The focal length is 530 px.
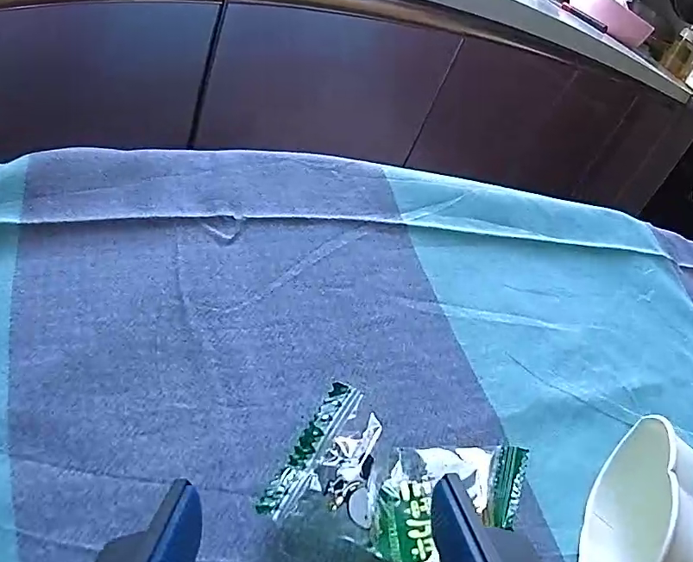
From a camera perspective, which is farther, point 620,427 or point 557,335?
point 557,335

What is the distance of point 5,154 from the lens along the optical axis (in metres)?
0.385

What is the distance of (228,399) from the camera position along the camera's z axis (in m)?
0.157

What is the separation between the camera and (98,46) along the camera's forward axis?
38.2cm

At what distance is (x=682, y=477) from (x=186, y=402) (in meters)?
0.166

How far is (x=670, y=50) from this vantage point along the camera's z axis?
1463mm

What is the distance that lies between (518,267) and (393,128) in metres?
0.457

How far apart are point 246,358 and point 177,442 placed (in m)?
0.039

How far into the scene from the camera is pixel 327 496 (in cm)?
13.2

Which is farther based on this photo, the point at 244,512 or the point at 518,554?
the point at 244,512

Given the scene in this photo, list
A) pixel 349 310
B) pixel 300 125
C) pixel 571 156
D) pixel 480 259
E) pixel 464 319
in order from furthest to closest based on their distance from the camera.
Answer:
pixel 571 156 > pixel 300 125 > pixel 480 259 > pixel 464 319 > pixel 349 310

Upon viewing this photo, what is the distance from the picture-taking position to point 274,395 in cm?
16.4

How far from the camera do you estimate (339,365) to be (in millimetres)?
182

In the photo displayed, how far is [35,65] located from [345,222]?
31.9 centimetres

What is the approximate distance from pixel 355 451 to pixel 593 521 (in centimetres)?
10.2

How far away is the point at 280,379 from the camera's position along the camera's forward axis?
0.556 ft

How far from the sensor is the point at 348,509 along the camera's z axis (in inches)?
5.18

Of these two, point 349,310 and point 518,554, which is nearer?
point 518,554

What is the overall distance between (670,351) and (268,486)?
263 mm

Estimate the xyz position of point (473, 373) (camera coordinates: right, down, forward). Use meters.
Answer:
(0.050, 0.036, 0.204)

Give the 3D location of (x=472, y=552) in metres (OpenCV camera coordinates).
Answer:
(0.024, 0.049, 0.087)

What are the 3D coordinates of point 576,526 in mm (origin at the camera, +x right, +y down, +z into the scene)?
(88, 88, 170)

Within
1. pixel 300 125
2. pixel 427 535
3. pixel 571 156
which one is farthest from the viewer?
pixel 571 156
